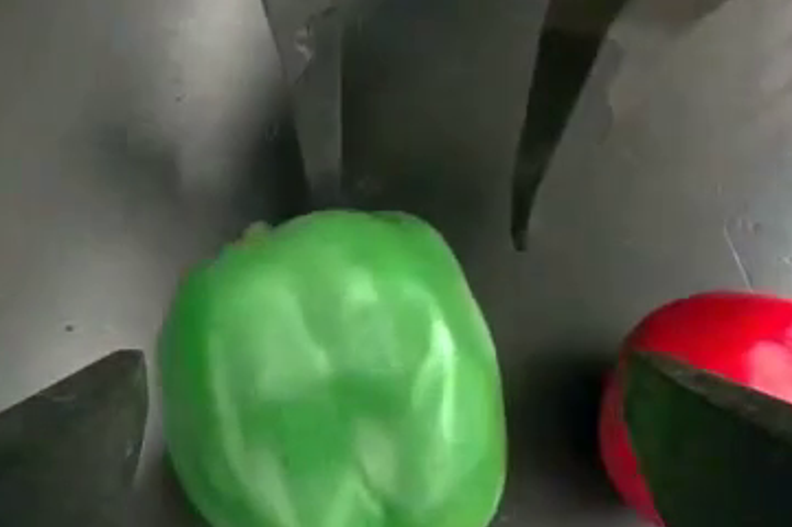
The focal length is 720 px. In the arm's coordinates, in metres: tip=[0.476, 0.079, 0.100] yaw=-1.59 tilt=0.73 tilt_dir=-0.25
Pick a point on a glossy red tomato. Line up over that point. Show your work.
Glossy red tomato: pixel (749, 337)
Spot straight below the gripper: (358, 416)
Gap right in the image ≈ 0.101 m
Gap up in the image ≈ 0.024 m
Image right, in the arm's axes = (cos(yaw), sin(yaw)) = (cos(-1.59), sin(-1.59)) = (-0.019, -1.000)
Image up, in the arm's axes = (-sin(yaw), cos(yaw)) = (1.000, -0.019)
Move = gap right × image right + gap up × image up = 0.101 × (-0.019, -1.000) + 0.024 × (1.000, -0.019) = (0.022, -0.101) m
New position = tip + move = (0.476, 0.079) + (0.022, -0.101) = (0.498, -0.022) m
Distance to move = √(0.022² + (-0.101)²) = 0.103 m
Lined up before moving (within 0.02 m)? 0.103 ≥ 0.02, so no
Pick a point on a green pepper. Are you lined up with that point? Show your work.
Green pepper: pixel (330, 367)
Spot straight below the gripper: (358, 416)
Gap right in the image ≈ -0.006 m
Gap up in the image ≈ 0.009 m
Image right, in the arm's axes = (cos(yaw), sin(yaw)) = (cos(-1.59), sin(-1.59)) = (-0.019, -1.000)
Image up, in the arm's axes = (-sin(yaw), cos(yaw)) = (1.000, -0.019)
Move = gap right × image right + gap up × image up = -0.006 × (-0.019, -1.000) + 0.009 × (1.000, -0.019) = (0.009, 0.006) m
New position = tip + move = (0.476, 0.079) + (0.009, 0.006) = (0.485, 0.085) m
Distance to move = √(0.009² + 0.006²) = 0.011 m
Lined up (within 0.02 m)? 0.011 < 0.02, so yes
